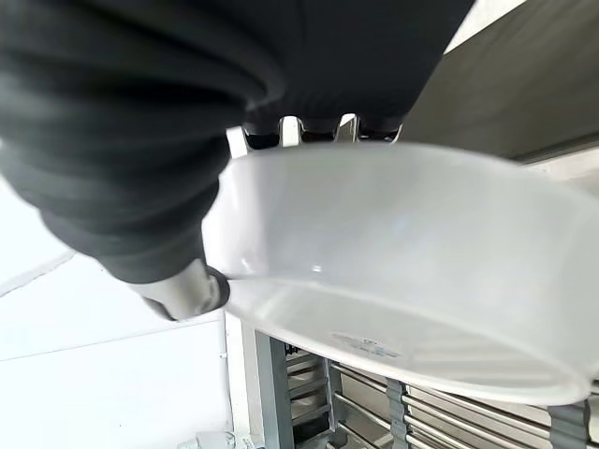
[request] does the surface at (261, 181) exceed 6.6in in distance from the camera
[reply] no
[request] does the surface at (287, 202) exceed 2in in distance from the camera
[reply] yes
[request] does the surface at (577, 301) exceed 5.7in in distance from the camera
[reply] no
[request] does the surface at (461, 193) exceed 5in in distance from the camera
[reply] no
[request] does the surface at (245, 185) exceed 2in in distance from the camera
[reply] yes
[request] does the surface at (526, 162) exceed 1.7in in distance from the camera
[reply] yes
